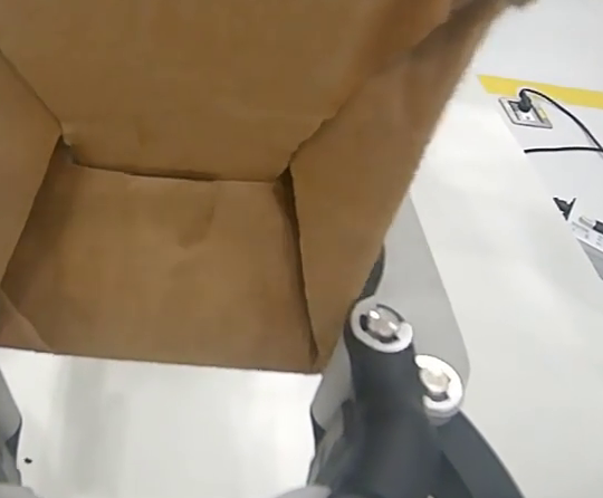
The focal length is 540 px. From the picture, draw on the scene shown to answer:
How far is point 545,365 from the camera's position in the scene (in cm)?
33.0

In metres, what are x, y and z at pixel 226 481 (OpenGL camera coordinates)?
(-0.031, -0.097, -0.232)

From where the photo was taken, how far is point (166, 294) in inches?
3.99

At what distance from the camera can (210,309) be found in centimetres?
10.4

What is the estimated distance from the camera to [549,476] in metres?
0.287

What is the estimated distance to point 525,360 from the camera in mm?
328

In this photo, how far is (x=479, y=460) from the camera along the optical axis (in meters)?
0.087

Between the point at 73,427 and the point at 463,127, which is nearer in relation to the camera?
the point at 73,427

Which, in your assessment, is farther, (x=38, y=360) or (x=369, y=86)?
(x=38, y=360)

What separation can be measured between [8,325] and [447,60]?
0.085 metres

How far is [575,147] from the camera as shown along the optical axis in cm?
162.0

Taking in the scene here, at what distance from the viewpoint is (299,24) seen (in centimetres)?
6.7

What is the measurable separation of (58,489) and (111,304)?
0.492 ft

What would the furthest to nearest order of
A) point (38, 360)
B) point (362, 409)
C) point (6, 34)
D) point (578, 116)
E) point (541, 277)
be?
point (578, 116), point (541, 277), point (38, 360), point (362, 409), point (6, 34)

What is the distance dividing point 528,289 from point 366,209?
0.306 m

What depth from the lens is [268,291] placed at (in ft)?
0.349

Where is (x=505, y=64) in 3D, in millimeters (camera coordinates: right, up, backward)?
(651, 597, -1849)

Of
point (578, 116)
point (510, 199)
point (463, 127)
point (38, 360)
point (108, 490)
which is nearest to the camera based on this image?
point (108, 490)

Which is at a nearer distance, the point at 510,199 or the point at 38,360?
the point at 38,360

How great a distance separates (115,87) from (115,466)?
0.194 m

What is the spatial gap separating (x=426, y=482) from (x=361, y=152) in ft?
0.146

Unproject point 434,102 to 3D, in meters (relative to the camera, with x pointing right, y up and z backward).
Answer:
(0.017, 0.019, -0.073)

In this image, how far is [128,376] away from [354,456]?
0.192 m
